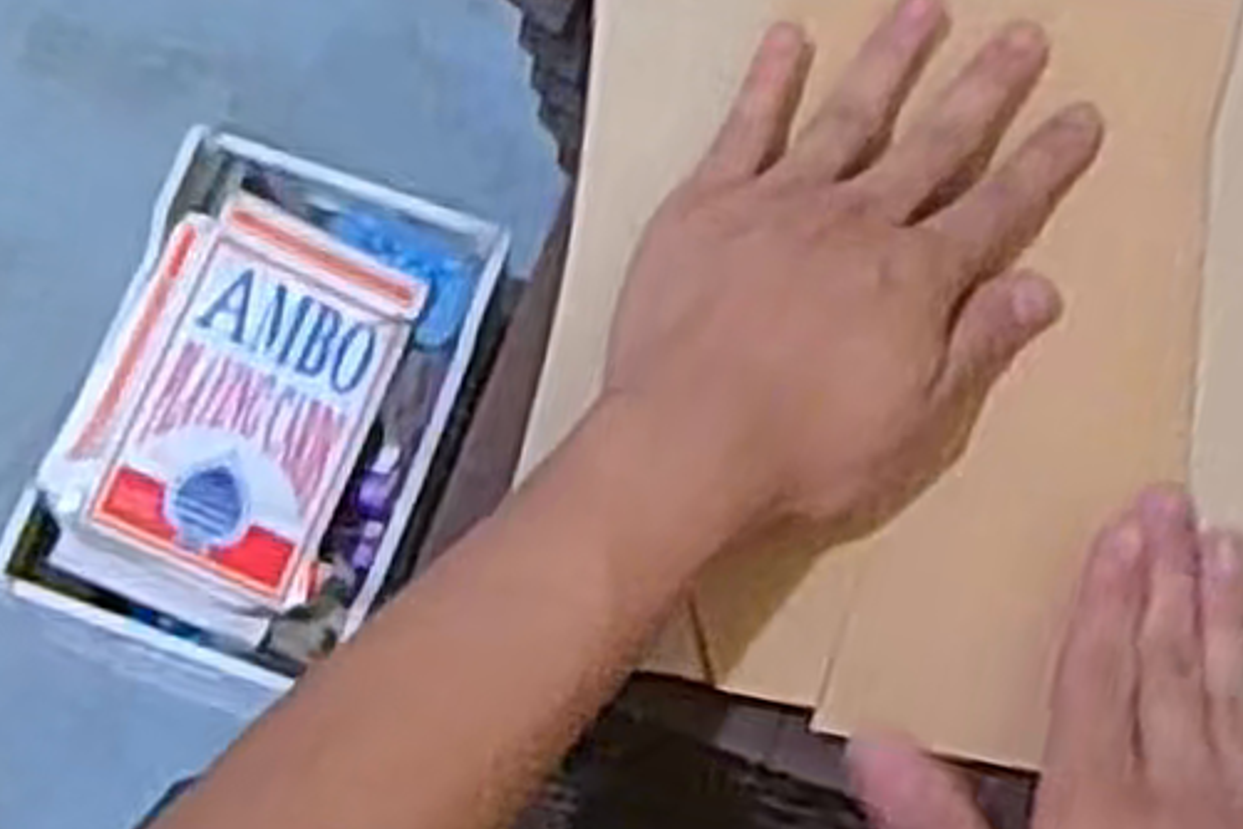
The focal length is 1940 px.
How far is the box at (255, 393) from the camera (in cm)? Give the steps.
Opposite edges: (304, 220), (139, 604)
Actual size ~ 23.2 cm
Size in the image = sqrt((304 - 139)**2 + (604 - 220)**2) = 418 px
Depth = focal length * actual size / size in the image = 1940 * 23.2 / 418 = 107.7 cm
